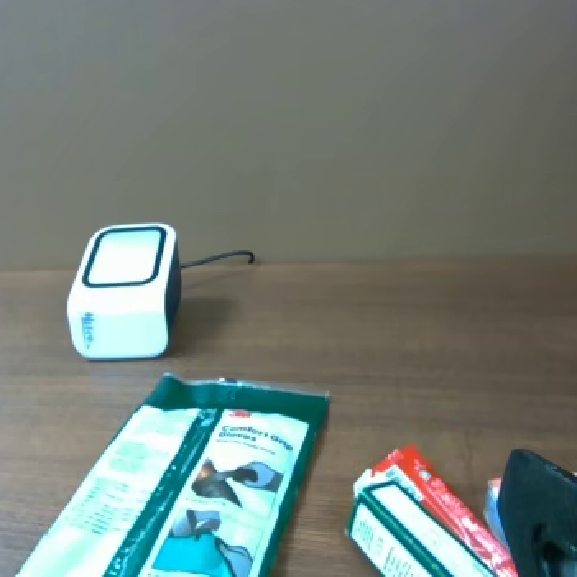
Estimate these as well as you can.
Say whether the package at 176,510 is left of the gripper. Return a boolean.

True

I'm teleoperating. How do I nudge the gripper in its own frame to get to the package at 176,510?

Left: 3.9 cm, down: 17.2 cm and forward: 14.7 cm

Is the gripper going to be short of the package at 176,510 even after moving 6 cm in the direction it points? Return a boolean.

True

